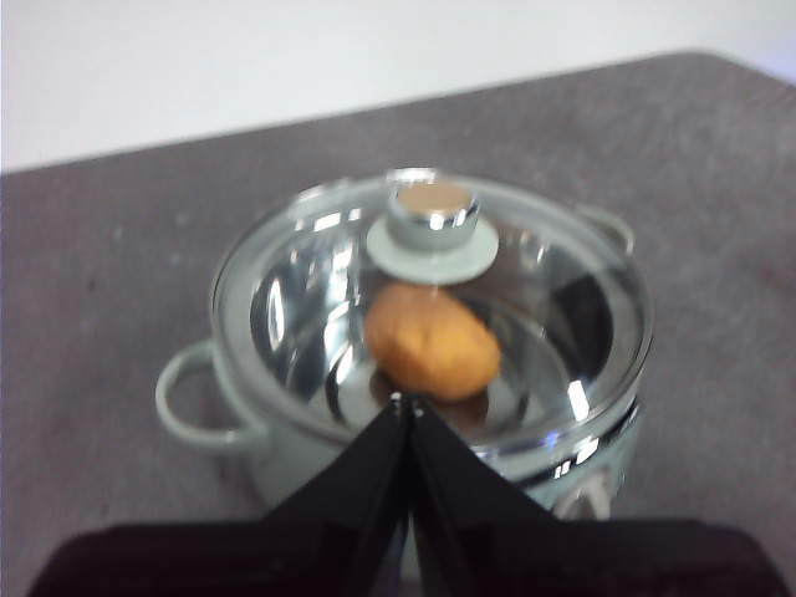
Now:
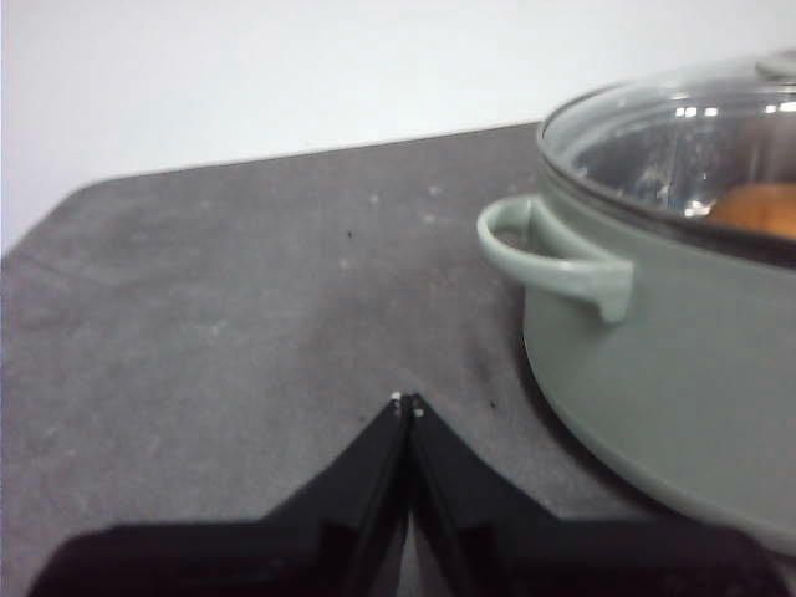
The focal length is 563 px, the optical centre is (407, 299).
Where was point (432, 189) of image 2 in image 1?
[179, 218]
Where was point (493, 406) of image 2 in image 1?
[221, 475]
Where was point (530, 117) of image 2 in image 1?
[283, 115]
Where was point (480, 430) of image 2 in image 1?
[209, 503]
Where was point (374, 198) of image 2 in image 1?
[118, 232]
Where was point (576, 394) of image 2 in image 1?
[264, 488]
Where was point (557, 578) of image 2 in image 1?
on the gripper
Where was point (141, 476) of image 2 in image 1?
out of view
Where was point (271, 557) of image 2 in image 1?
on the gripper
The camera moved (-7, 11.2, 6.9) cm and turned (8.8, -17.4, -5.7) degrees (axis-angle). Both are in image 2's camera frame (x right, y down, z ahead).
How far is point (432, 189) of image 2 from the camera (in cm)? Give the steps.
Same point in image 1: (179, 218)
Lens distortion: small
Corrected for the turn = (179, 218) rotated by (-8.8, 17.4, 5.7) degrees = (367, 296)
Shift in y = 296 - 189 = 107 px
Pixels from centre = 296 - 299 = -3 px
Depth = (focal length · move down - pixels from centre · move ahead) / shift = (563 · 11.2 - (-3) · 6.9) / 107 = (6305.6 - (-20.7)) / 107 = 6326.3 / 107 = 59.1 cm
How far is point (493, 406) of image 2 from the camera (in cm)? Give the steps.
Same point in image 1: (221, 475)
Lens distortion: small
Corrected for the turn = (221, 475) rotated by (-8.8, 17.4, 5.7) degrees = (372, 551)
Shift in y = 551 - 406 = 145 px
Pixels from centre = 551 - 299 = 252 px
Depth = (focal length · move down - pixels from centre · move ahead) / shift = (563 · 11.2 - 252 · 6.9) / 145 = (6305.6 - 1738.8) / 145 = 4566.8 / 145 = 31.5 cm
